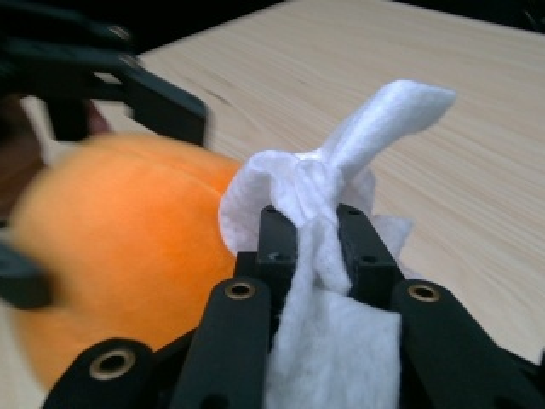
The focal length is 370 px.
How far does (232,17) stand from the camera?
26.25 inches

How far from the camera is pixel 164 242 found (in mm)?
102

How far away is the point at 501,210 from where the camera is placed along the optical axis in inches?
9.53

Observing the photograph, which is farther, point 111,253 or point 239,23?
point 239,23

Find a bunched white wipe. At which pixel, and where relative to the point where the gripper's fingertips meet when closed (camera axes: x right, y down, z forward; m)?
[321, 212], offset (0.004, -0.005, -0.019)

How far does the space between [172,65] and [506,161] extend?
0.380 metres

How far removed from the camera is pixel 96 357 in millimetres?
57

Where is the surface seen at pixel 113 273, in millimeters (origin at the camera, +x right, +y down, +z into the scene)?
(-42, 18, 97)

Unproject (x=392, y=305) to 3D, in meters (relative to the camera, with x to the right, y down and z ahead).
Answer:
(0.023, 0.019, 0.070)

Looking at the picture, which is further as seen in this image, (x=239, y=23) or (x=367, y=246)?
(x=239, y=23)

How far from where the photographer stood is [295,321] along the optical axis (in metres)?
0.070

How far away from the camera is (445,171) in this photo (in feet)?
0.897

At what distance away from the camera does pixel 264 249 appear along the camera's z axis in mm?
80

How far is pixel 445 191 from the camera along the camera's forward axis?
0.259m

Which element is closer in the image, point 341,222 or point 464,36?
point 341,222

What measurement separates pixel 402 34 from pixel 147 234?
459 mm

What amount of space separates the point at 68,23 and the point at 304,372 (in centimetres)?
17.5
